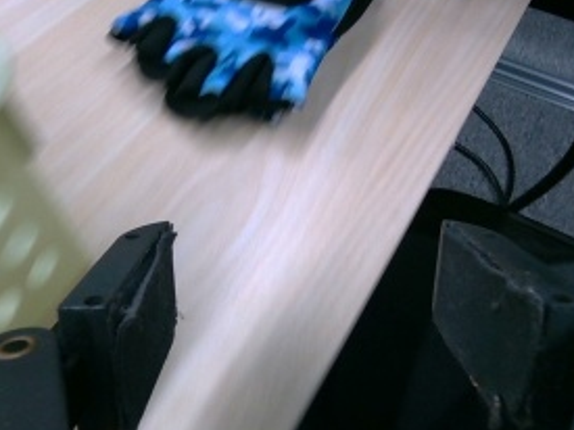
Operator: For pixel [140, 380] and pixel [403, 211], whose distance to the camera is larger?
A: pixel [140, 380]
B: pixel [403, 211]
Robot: B
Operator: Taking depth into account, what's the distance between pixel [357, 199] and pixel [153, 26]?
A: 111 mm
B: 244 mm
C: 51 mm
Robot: A
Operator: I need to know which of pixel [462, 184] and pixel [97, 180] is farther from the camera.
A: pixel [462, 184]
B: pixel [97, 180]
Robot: A
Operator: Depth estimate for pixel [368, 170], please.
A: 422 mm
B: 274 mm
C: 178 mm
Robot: C
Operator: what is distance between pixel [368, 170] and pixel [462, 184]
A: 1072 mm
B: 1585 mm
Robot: A
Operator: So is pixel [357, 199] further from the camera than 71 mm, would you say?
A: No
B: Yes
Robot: B
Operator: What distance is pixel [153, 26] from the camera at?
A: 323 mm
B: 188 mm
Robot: B
